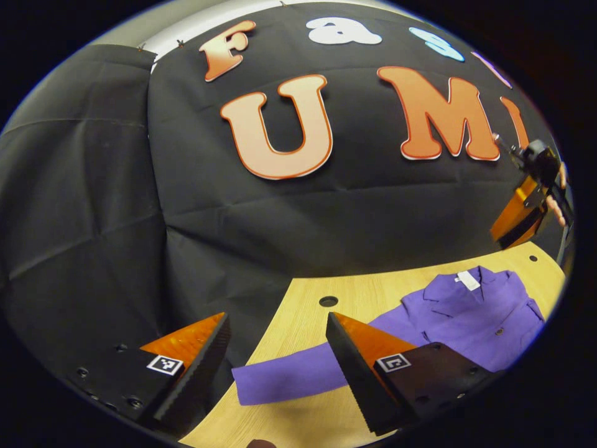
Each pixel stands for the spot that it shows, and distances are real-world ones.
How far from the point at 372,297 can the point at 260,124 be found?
680 millimetres

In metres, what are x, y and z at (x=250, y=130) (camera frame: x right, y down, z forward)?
(-0.137, -0.322, 0.531)

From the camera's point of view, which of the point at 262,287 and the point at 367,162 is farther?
the point at 262,287

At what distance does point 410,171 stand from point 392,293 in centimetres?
41.2

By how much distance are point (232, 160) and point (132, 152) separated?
376 mm

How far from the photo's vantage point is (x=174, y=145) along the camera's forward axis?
0.553 metres

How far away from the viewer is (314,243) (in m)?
0.656

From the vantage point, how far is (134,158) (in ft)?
1.563

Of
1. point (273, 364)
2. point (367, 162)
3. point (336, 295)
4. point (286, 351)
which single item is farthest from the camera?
point (336, 295)

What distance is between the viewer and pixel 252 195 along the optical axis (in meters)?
0.617

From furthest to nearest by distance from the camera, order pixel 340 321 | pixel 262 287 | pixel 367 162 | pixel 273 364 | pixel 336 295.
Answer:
pixel 262 287 → pixel 336 295 → pixel 367 162 → pixel 273 364 → pixel 340 321

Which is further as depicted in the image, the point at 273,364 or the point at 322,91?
the point at 322,91

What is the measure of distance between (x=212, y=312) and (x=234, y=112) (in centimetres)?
85.4

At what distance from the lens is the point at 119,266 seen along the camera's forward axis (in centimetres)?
40.5

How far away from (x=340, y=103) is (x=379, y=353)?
0.574m

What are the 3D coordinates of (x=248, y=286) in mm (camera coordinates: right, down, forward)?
(-200, 291, 757)

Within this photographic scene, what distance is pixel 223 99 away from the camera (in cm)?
49.7

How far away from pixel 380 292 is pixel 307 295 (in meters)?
0.242

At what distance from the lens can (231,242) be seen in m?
0.694

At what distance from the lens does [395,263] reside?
633 millimetres

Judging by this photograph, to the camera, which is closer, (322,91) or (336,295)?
(322,91)

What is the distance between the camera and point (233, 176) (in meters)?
0.604

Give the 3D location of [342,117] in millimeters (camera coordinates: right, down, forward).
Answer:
(126, -320, 454)
